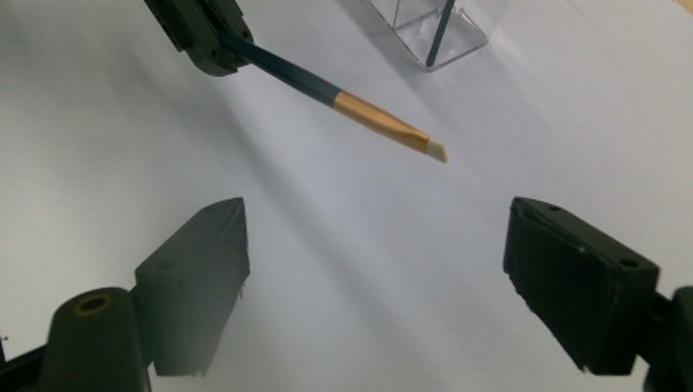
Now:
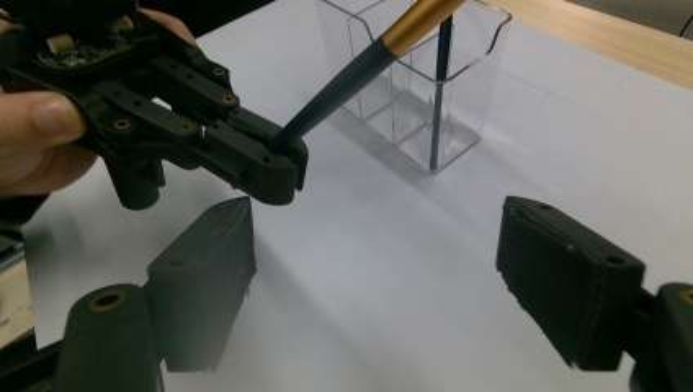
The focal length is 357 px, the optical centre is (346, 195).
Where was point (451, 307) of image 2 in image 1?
[416, 210]
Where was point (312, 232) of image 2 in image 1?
[288, 110]
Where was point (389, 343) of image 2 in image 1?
[349, 233]
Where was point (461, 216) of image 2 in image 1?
[446, 122]
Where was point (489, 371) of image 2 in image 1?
[437, 271]
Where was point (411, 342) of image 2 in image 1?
[370, 234]
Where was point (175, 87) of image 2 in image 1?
moved
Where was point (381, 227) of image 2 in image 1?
hidden
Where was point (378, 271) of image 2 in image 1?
[350, 163]
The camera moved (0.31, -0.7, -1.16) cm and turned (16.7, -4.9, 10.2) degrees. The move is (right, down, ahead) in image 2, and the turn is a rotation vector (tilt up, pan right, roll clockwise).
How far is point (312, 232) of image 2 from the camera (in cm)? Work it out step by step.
Same point in image 1: (288, 110)
Lens distortion: small
Corrected for the turn = (288, 110) rotated by (-16.7, 4.9, -10.2) degrees = (315, 224)
Disparity in y = 224 - 232 = -8 px, too small to triangulate
Depth by eye ~ 25.5 cm
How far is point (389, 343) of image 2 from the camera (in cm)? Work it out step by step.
Same point in image 1: (349, 233)
Lens distortion: small
Corrected for the turn = (349, 233) rotated by (-16.7, 4.9, -10.2) degrees = (398, 341)
Disparity in x = 398 - 389 = 9 px, too small to triangulate
Depth by eye ~ 20.4 cm
